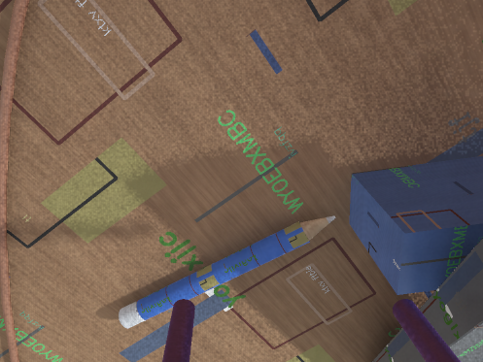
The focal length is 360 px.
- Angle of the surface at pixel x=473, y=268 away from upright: 0°
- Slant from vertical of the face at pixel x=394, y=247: 0°
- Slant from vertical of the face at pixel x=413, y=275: 90°
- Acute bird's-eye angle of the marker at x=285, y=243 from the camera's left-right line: 28°
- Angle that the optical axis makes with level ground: 63°
